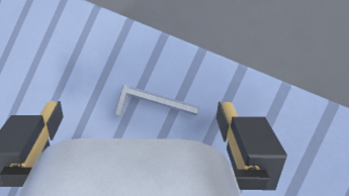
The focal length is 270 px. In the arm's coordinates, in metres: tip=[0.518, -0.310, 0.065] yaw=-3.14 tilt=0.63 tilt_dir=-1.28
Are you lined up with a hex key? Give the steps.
Hex key: pixel (154, 99)
Where the gripper would land if lowered straight down: (146, 108)
Offset right in the image ≈ 0.008 m
Offset up in the image ≈ 0.008 m
Image right, in the arm's axes = (cos(yaw), sin(yaw)) = (cos(-3.14), sin(-3.14)) = (-1.000, -0.002)
Image up, in the arm's axes = (-sin(yaw), cos(yaw)) = (0.002, -1.000)
Move = offset right × image right + offset up × image up = 0.008 × (-1.000, -0.002) + 0.008 × (0.002, -1.000) = (-0.008, -0.008) m
Goal = tip + move = (0.518, -0.310) + (-0.008, -0.008) = (0.510, -0.318) m
Length of the move = √((-0.008)² + (-0.008)²) = 0.011 m
Lined up (within 0.02 m)? 0.011 < 0.02, so yes
